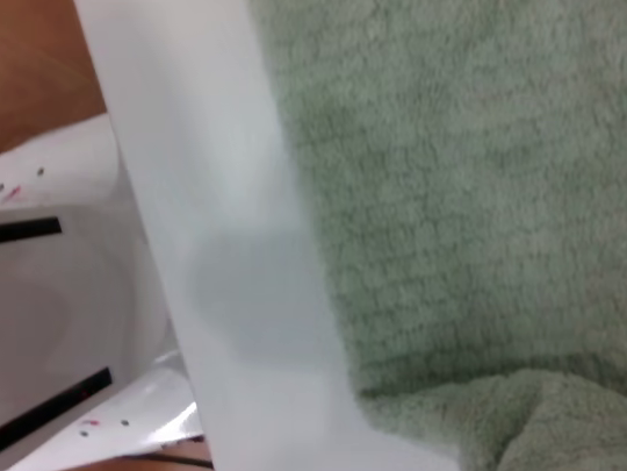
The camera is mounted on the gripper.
Operator: Depth estimate for the spot at (x=14, y=27), please. Roughly is fine.
Robot: About 74cm
Operator: Estimate depth: the spot at (x=591, y=282). Roughly is fine.
Robot: About 23cm
Operator: Next, the distance between the spot at (x=14, y=27) and the spot at (x=328, y=198). Roughly is fine.
Robot: About 62cm
Operator: Distance, the spot at (x=274, y=421) to the spot at (x=142, y=163)? Roughly is fine.
Robot: About 11cm
Operator: What depth would a depth sensor at the camera report for the spot at (x=274, y=421)? Roughly is fine.
Robot: About 26cm
Operator: Less than 43cm between the lens and the spot at (x=278, y=437)? True or false?
Robot: True
